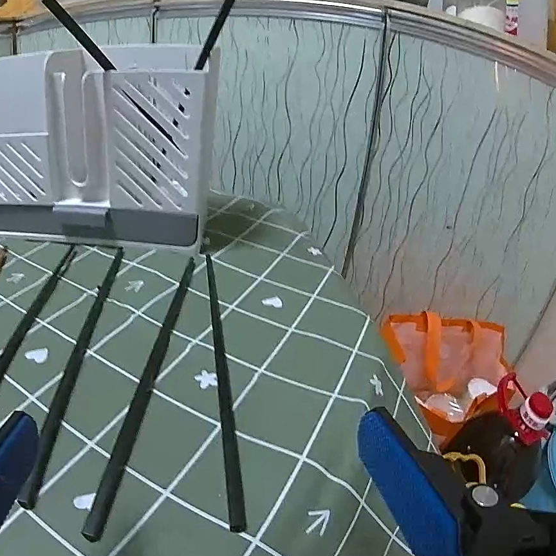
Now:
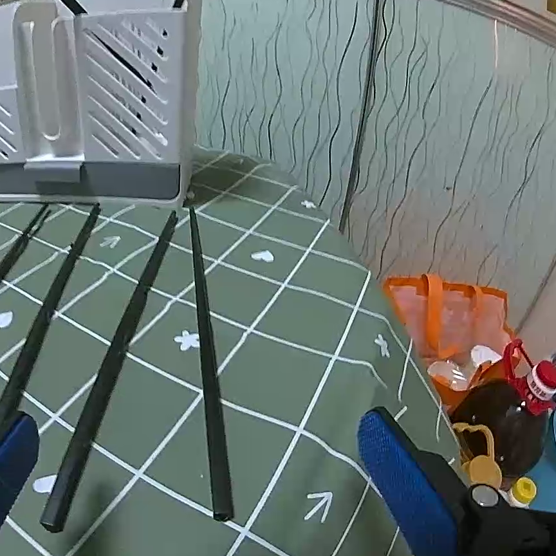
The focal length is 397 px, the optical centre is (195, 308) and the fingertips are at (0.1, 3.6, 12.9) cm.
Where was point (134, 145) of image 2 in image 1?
[156, 195]
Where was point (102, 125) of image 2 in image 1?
[127, 175]
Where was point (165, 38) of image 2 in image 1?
[187, 97]
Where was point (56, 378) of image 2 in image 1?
[91, 410]
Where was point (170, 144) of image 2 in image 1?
[189, 196]
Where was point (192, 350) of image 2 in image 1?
[210, 388]
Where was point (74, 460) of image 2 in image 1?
[110, 481]
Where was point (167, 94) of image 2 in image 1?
[188, 149]
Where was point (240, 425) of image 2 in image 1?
[253, 452]
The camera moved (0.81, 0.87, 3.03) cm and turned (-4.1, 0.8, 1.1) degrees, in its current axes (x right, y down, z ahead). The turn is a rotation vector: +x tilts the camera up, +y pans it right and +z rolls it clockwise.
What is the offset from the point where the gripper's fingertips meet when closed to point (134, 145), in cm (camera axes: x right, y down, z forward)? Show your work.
In image 1: (156, 195)
Lens distortion: too large to triangulate
Depth ≈ 28.5 cm
Right of the camera ≈ -4.8 cm
Down from the camera ≈ -12.5 cm
Offset = (right, down, depth) - fingertips = (-4.8, -12.5, 28.5) - (0.1, 3.6, 12.9) = (-4.9, -16.1, 15.6) cm
Between the fingers? no
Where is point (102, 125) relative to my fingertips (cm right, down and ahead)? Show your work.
In image 1: (127, 175)
Lens distortion: too large to triangulate
Depth ≈ 27.5 cm
Right of the camera ≈ -7.1 cm
Down from the camera ≈ -14.0 cm
Offset = (right, down, depth) - fingertips = (-7.1, -14.0, 27.5) - (0.1, 3.6, 12.9) = (-7.2, -17.6, 14.6) cm
Between the fingers? no
